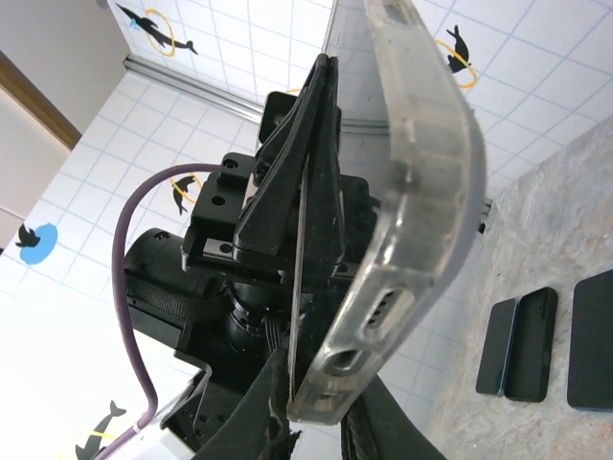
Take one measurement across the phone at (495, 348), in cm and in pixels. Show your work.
Real size ≈ 14.5 cm
Edges: (488, 394), (504, 300)
Size in the image = √((504 - 488)² + (394 - 300)²) = 95 px
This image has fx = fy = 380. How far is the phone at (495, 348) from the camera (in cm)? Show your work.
Depth = focal length · real size / size in the image = 380 · 14.5 / 95 = 58.0 cm
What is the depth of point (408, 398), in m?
0.771
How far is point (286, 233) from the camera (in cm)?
16.7
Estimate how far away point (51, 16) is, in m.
1.622
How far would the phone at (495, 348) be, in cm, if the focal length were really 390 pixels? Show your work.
Depth = focal length · real size / size in the image = 390 · 14.5 / 95 = 59.5 cm
